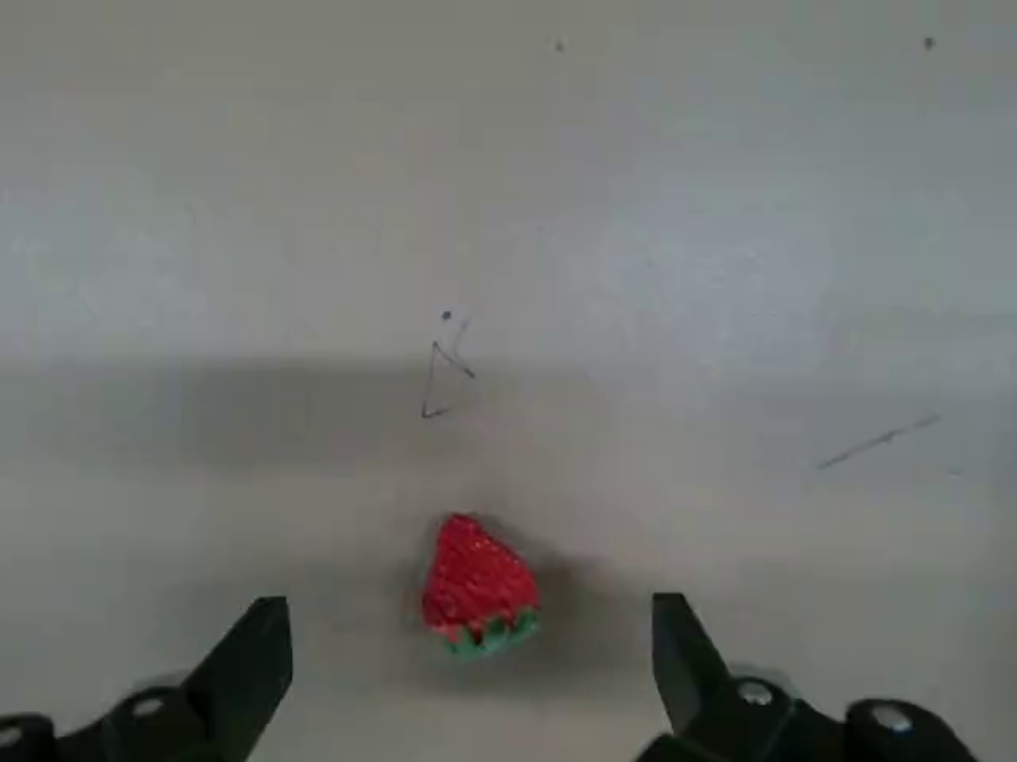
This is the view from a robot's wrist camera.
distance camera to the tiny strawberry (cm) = 16.2
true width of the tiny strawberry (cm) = 3.3
